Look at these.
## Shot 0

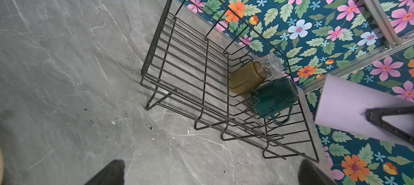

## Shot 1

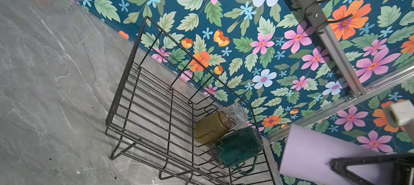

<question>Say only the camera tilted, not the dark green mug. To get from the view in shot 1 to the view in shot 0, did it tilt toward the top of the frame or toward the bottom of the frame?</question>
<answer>Toward the bottom of the frame</answer>
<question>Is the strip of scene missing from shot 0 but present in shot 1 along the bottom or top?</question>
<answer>Top</answer>
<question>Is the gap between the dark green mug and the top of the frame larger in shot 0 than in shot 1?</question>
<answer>No</answer>
